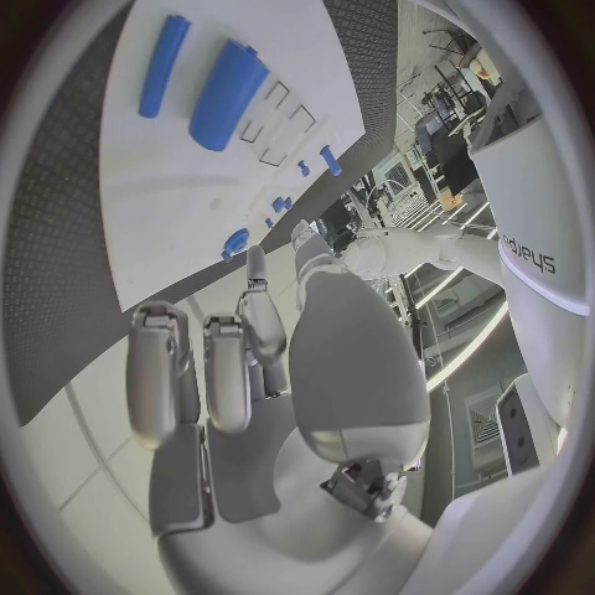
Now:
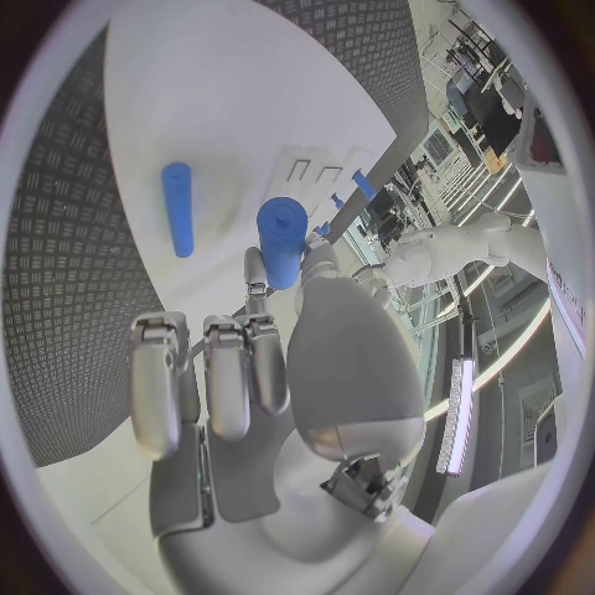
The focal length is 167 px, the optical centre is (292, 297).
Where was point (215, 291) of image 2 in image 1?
[161, 223]
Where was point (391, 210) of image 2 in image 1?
[347, 225]
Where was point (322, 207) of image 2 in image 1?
[289, 172]
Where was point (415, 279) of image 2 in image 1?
[370, 270]
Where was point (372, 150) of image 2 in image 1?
[343, 131]
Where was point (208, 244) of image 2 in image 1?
[170, 137]
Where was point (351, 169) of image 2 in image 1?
[321, 140]
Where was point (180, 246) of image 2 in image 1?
[149, 91]
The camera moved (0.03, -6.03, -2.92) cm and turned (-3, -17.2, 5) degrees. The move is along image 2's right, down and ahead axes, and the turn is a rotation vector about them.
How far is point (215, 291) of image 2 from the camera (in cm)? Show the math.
Same point in image 1: (161, 223)
Lens distortion: too large to triangulate
Depth by eye ≈ 21.7 cm
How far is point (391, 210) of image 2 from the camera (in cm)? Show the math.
Same point in image 1: (347, 225)
Lens distortion: too large to triangulate
Depth by eye ≈ 137.5 cm
